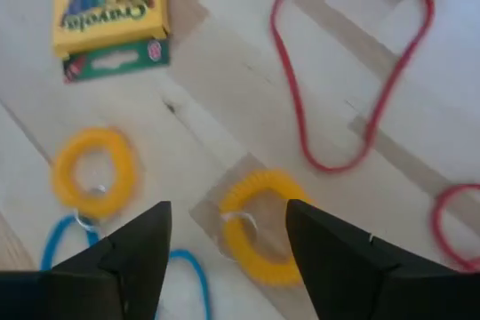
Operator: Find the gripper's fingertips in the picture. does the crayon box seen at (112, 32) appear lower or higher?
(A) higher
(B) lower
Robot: (A)
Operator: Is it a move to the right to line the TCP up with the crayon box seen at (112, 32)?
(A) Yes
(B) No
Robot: (B)
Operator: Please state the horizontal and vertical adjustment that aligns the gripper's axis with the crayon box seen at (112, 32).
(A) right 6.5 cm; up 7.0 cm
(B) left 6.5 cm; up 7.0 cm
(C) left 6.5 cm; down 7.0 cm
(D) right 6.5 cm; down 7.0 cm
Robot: (B)
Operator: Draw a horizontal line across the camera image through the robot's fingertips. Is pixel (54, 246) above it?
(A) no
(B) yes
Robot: (A)
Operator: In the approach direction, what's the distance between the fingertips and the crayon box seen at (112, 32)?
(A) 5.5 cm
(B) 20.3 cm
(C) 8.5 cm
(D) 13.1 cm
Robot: (C)
